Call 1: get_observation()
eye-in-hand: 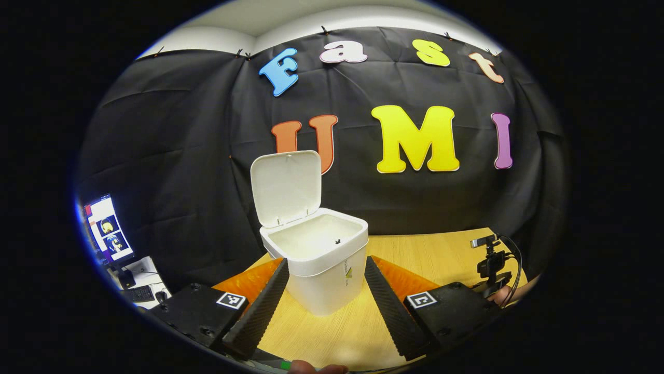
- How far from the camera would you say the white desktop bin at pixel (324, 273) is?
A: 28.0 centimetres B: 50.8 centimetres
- A: 28.0 centimetres
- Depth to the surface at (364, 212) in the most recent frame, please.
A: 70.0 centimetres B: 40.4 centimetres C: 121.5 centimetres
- A: 70.0 centimetres
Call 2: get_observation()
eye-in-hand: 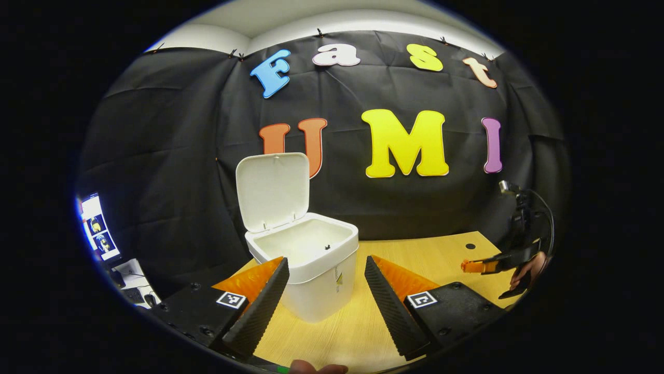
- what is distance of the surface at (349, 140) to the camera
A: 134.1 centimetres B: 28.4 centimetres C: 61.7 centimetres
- C: 61.7 centimetres
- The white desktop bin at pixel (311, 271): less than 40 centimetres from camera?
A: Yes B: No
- A: Yes
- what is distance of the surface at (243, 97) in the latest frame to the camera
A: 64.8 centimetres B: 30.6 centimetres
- A: 64.8 centimetres
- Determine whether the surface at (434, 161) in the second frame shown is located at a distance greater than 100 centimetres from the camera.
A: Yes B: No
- B: No
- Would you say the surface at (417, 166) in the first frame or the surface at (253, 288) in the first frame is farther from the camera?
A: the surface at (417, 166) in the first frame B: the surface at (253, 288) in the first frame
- A: the surface at (417, 166) in the first frame
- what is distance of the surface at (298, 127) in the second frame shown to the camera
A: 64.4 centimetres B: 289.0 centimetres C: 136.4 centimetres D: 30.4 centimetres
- A: 64.4 centimetres
